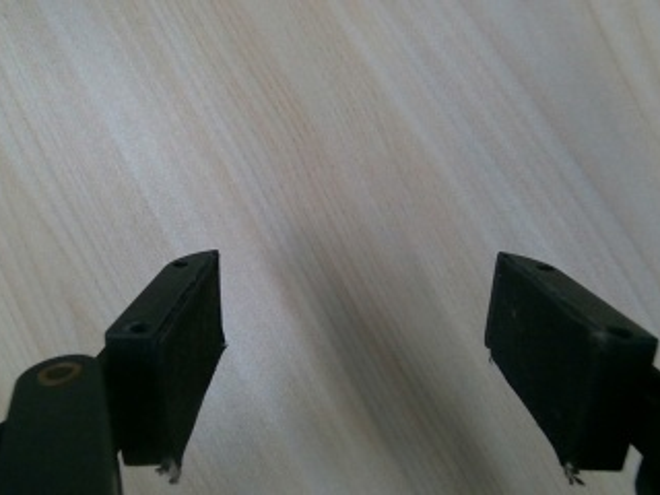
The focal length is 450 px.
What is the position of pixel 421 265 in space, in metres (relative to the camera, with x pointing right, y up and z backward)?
(0.027, -0.005, -0.136)

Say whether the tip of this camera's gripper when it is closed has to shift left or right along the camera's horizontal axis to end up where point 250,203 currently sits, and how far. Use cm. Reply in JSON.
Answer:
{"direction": "left", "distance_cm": 2.9}

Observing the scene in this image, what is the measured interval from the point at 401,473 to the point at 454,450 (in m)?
0.018

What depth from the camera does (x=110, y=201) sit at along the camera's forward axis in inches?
5.52

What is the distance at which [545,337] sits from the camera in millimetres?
81

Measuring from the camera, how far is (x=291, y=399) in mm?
139

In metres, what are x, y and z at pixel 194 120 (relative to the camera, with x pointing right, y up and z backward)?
(-0.042, 0.040, -0.139)

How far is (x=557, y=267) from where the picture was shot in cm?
13.5

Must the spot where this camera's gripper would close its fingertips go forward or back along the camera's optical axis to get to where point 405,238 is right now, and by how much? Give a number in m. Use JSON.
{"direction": "forward", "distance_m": 0.024}

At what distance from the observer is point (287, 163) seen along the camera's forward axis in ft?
0.451

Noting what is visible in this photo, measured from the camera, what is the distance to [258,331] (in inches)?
5.46

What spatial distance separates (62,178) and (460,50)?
0.429 ft

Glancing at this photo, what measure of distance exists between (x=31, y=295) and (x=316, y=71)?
11.7 centimetres

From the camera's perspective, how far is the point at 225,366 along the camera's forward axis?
13.9cm

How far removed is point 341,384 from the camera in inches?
5.43

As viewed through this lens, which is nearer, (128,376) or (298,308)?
(128,376)

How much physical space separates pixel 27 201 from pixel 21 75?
4.1 cm

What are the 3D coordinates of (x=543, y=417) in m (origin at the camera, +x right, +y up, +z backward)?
(0.038, -0.031, -0.082)

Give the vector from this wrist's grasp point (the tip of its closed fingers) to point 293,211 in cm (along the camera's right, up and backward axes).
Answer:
(-1.5, 1.8, -2.5)

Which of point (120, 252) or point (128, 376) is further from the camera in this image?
point (120, 252)

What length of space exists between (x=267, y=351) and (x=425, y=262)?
0.183ft

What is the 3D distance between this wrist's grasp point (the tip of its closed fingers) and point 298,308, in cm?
3.1

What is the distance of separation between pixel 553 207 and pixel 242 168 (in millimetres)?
94

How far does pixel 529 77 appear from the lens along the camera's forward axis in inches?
5.28

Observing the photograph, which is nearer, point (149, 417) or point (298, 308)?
point (149, 417)
